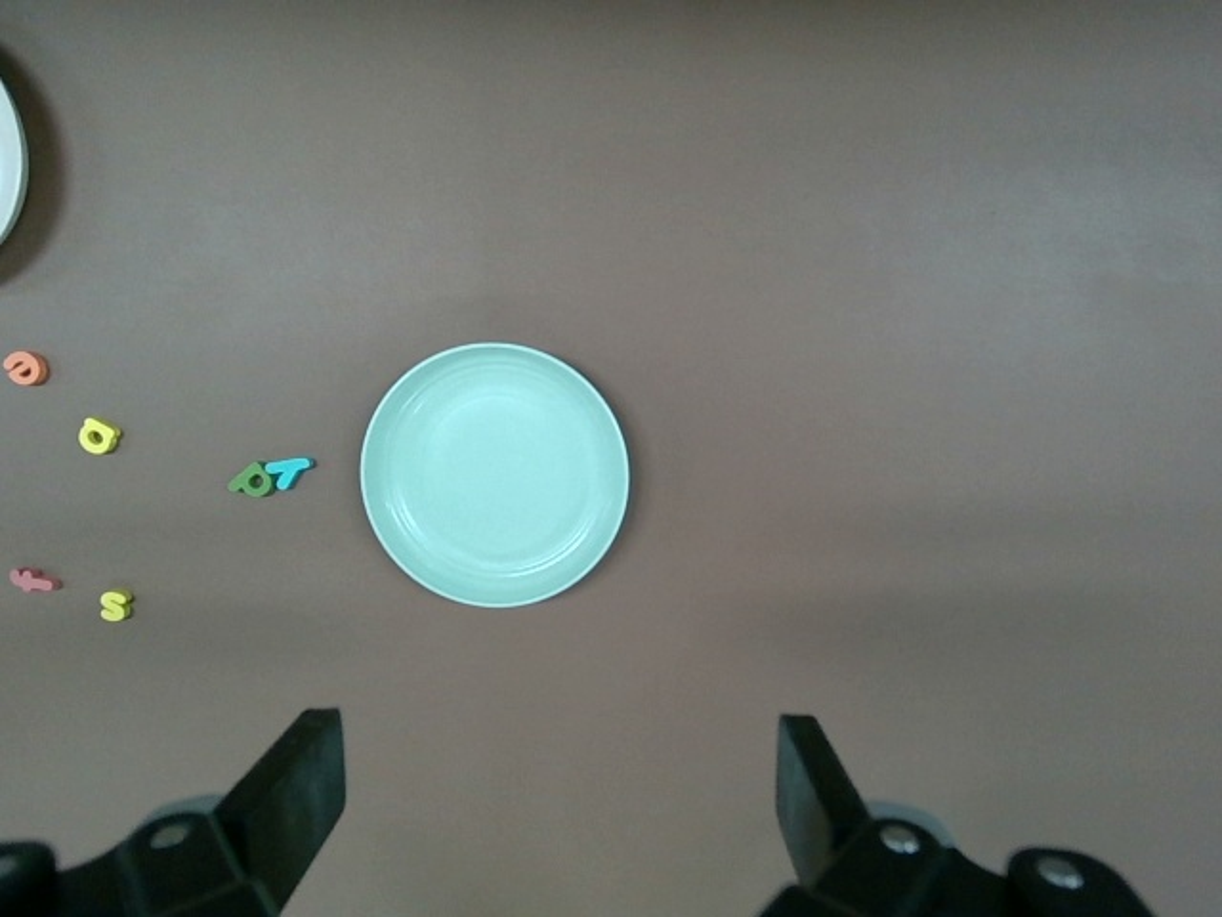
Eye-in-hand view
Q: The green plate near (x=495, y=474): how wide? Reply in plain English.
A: The green plate near (x=495, y=474) measures 19.9 cm across.
